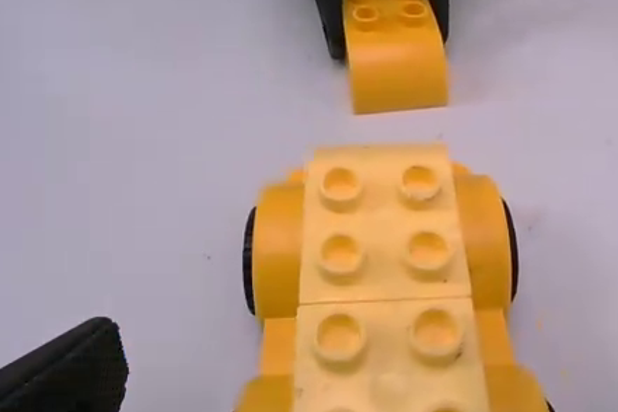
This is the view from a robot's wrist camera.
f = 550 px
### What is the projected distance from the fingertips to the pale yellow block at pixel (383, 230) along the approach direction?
Roughly 2.1 centimeters.

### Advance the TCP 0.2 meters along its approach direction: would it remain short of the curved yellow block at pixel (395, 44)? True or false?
false

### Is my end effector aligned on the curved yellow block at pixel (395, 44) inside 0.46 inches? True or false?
false

